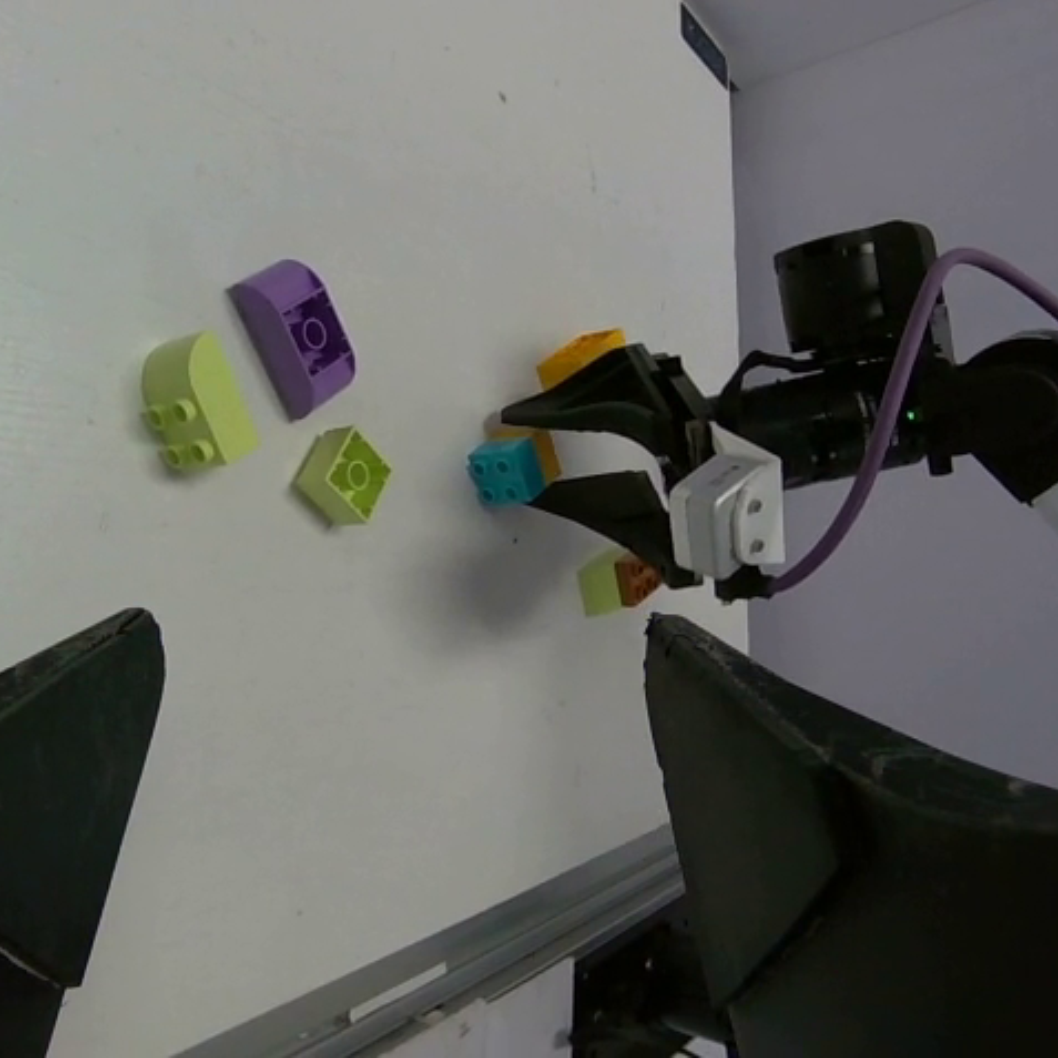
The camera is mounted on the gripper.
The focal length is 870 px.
Check whether the width of the cyan lego brick at 504,469 is under 70mm. True or false?
true
Test: the purple brick at 282,302 width greater than 20mm? True or false?
true
What's the spatial distance between the cyan lego brick at 504,469 and the purple brick at 282,302 (mm)?
~167mm
How far away does the cyan lego brick at 504,469 sit from the point where this was shot (mm)?
~478mm
How far back from the lens is the purple brick at 282,302 (mm)?
~360mm
Okay, and how long is the purple brick at 282,302 (mm)?
~60mm
